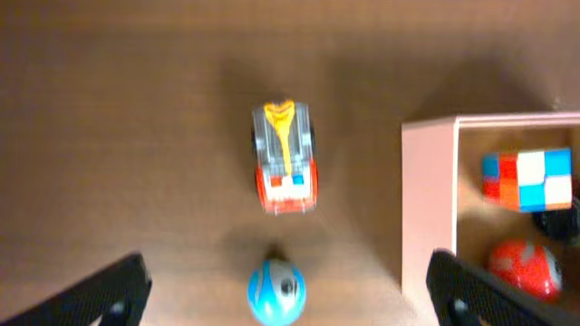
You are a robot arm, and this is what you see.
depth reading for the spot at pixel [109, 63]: 31.5 centimeters
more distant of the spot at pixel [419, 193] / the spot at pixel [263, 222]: The spot at pixel [263, 222]
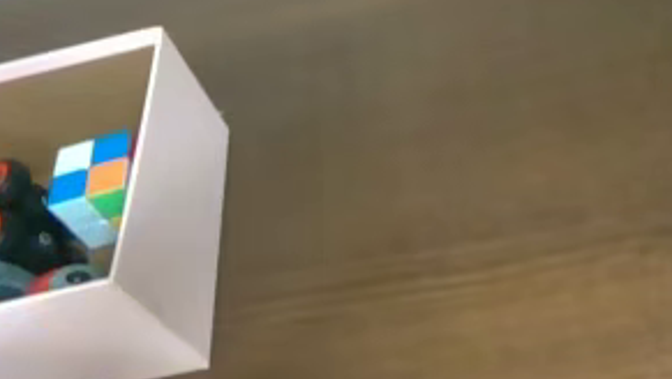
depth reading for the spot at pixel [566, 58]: 51.2 centimeters
